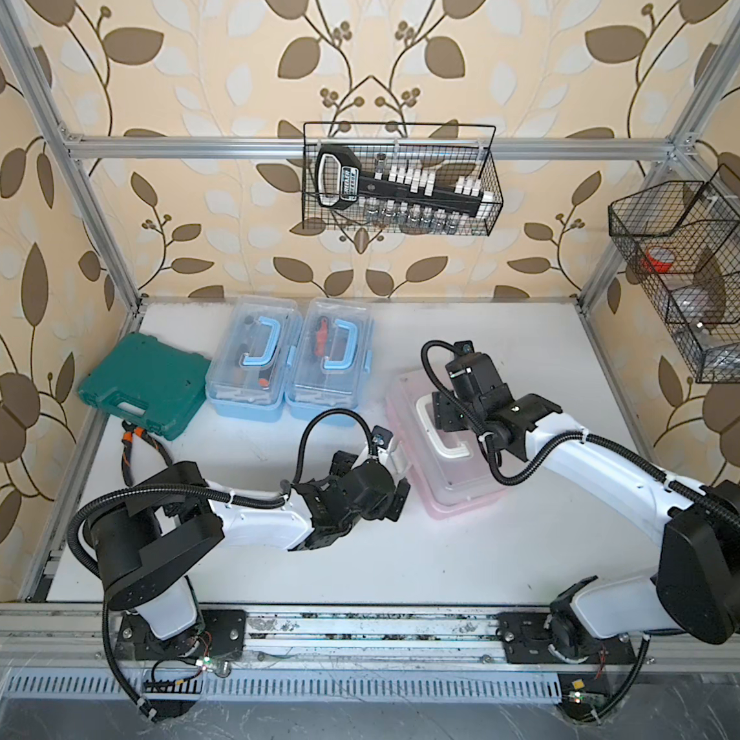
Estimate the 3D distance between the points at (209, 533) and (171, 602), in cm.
17.8
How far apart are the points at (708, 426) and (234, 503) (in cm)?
88.1
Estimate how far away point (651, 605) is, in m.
0.512
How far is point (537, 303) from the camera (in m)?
1.227
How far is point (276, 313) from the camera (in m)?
1.085
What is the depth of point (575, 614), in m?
0.642
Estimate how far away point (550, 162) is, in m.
0.972
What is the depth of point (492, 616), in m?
0.782
